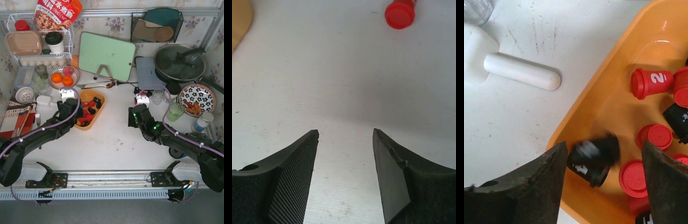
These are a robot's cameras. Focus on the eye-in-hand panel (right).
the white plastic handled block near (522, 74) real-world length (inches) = 4
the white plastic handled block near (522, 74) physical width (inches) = 1
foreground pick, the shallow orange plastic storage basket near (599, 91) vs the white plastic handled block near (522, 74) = shallow orange plastic storage basket
